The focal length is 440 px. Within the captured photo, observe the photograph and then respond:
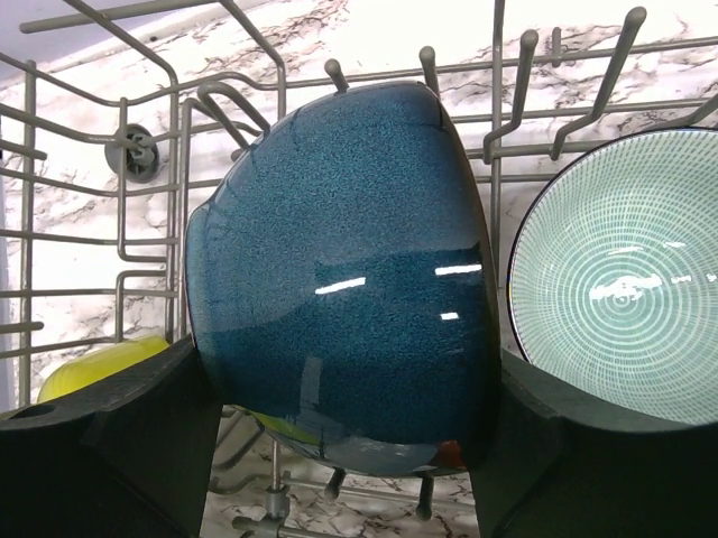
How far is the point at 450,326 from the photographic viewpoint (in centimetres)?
8.5

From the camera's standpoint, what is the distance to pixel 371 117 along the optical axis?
0.301 ft

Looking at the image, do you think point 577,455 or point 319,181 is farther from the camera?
point 319,181

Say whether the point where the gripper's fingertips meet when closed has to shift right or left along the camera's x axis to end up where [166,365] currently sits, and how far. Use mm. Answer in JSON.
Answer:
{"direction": "left", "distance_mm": 39}

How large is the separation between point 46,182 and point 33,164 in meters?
0.010

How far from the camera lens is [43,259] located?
0.327 m

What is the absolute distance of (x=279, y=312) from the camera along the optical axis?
0.092 meters

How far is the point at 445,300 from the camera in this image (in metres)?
0.085

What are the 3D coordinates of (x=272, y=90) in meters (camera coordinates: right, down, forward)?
(-0.057, -0.116, 0.277)

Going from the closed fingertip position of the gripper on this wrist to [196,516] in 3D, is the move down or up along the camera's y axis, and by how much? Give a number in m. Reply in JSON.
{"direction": "down", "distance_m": 0.045}

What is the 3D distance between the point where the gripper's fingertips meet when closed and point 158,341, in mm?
111

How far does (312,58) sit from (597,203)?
0.192 m

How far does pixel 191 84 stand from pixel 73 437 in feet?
0.902

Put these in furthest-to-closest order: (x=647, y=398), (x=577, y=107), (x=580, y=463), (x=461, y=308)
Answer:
(x=577, y=107)
(x=647, y=398)
(x=461, y=308)
(x=580, y=463)

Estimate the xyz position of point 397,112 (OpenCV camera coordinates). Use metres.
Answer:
(0.007, -0.034, 0.091)

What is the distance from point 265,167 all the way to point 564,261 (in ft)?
0.450

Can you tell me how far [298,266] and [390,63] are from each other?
8.33 inches

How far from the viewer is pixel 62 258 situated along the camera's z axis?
12.68 inches

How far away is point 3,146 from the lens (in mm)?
205

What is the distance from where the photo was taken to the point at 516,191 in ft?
0.776

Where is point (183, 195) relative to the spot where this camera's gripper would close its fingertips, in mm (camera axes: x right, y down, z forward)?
(-75, -55, 52)

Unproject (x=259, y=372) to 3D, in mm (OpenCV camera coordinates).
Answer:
(-22, 21, 95)

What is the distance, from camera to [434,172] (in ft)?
0.290

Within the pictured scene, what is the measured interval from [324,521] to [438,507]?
0.069 meters

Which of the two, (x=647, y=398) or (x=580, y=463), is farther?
(x=647, y=398)

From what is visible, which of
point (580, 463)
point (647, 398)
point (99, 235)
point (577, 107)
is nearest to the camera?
point (580, 463)

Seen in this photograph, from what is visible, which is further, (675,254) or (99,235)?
(99,235)
